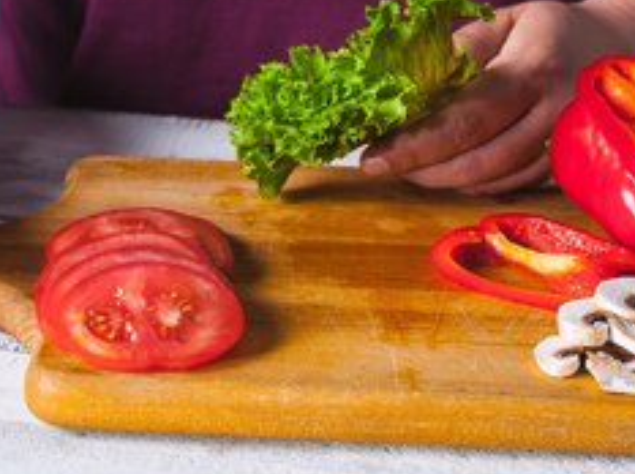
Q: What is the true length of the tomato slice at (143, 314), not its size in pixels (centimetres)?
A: Along its longest axis, the tomato slice at (143, 314) measures 7.5 cm.
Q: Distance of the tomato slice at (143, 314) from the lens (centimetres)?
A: The distance between the lens and the tomato slice at (143, 314) is 112.2 cm.
